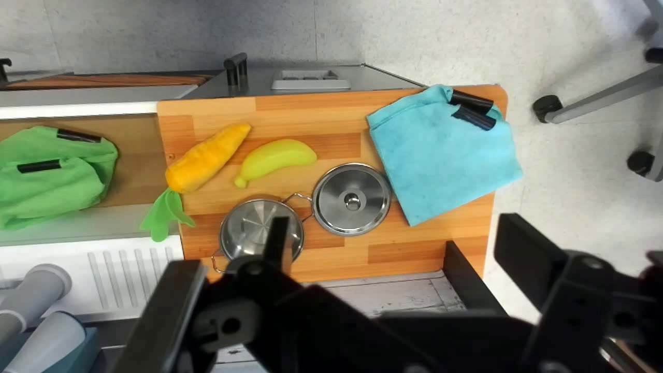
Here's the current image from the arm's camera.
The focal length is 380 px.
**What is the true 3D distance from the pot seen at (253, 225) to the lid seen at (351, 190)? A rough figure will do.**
13cm

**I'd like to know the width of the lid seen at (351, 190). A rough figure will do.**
10cm

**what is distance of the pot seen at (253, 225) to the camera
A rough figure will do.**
46cm

